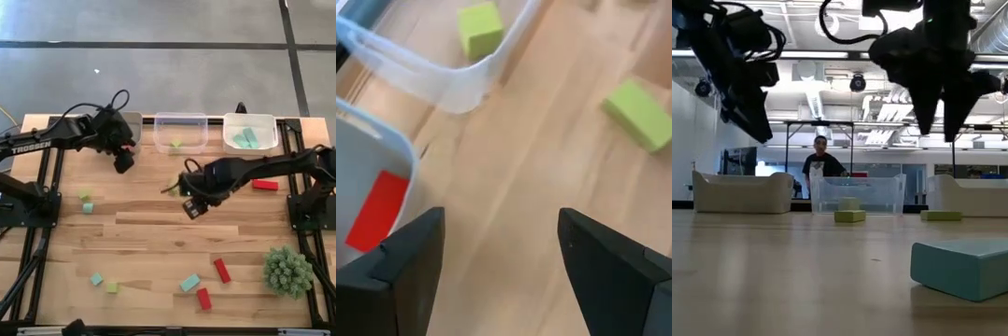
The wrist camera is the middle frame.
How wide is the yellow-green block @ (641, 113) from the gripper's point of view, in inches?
1.4 inches

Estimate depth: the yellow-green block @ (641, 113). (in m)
0.246 metres

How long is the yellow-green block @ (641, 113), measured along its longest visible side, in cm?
6.1 centimetres

